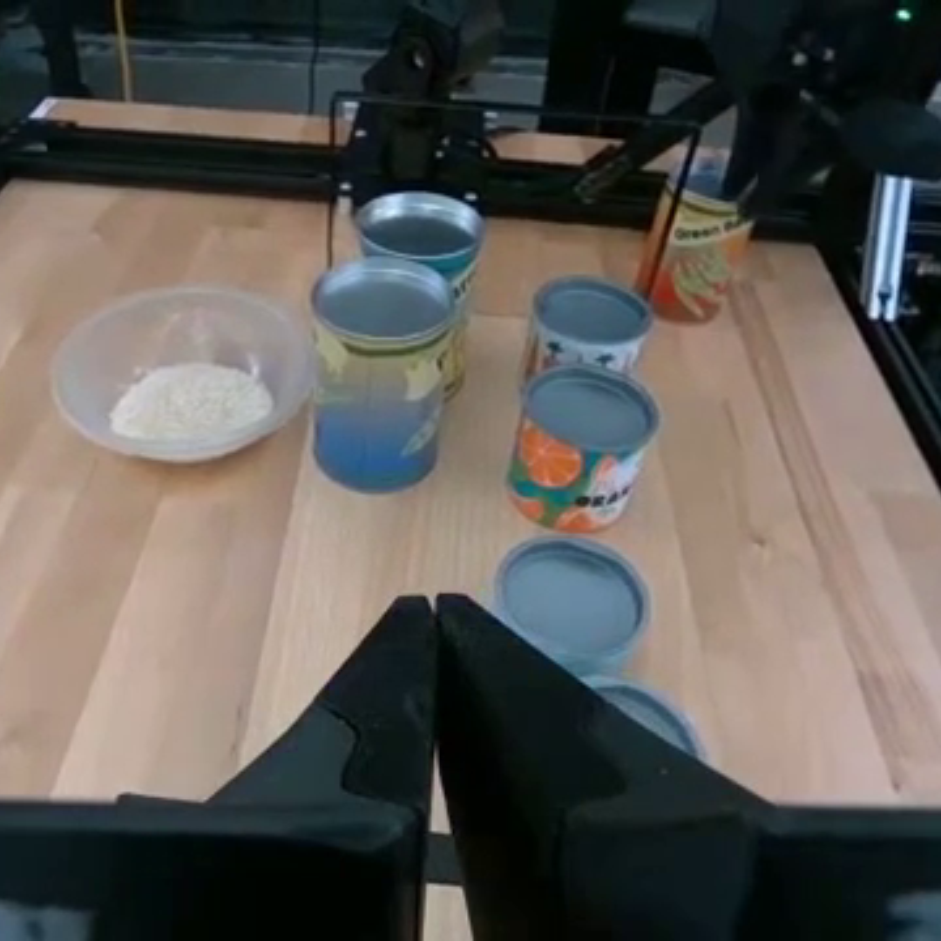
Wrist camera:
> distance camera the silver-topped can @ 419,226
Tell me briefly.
I'd estimate 44.6 cm.
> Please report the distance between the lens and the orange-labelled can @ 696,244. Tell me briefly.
Somewhere near 59.0 cm.
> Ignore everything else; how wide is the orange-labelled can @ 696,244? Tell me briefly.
I'd estimate 6.8 cm.
